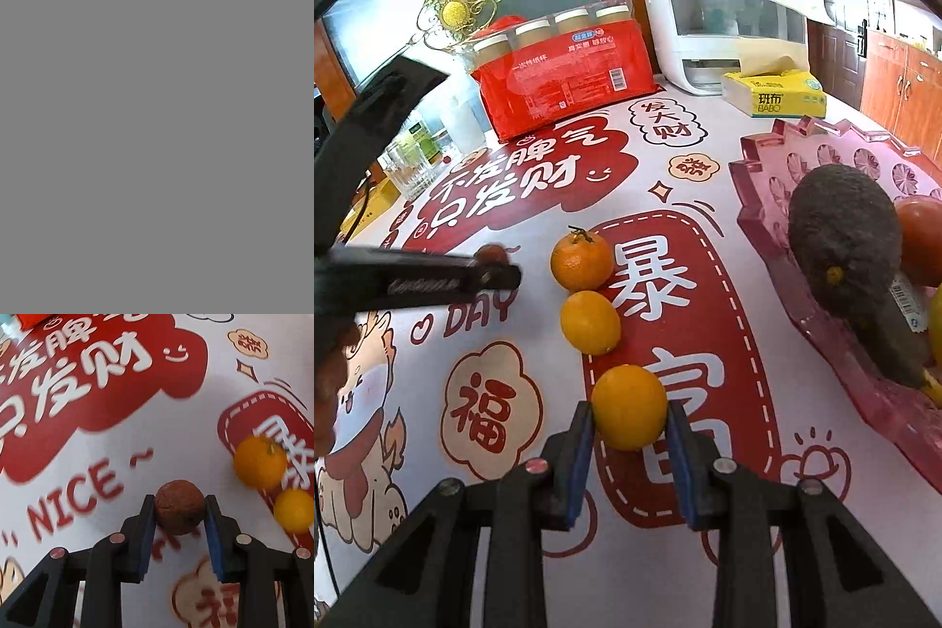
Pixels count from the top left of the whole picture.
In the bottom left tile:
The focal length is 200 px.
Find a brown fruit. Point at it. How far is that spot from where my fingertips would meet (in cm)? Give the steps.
Where the fingertips would meet: pixel (176, 503), depth ≈ 13.1 cm
Brown fruit: pixel (179, 511), depth ≈ 10.2 cm
Ahead = object depth - fingertip depth = 10.2 - 13.1 = -2.9 cm
Right of the fingertips ≈ 0.2 cm
Down from the fingertips ≈ -0.3 cm
Straight-line distance = sqrt(ahead^2 + right^2 + down^2) = sqrt((-2.9)^2 + 0.2^2 + (-0.3)^2) = 2.9 cm
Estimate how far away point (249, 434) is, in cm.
16.2
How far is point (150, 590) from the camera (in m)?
0.117
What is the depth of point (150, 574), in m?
0.122
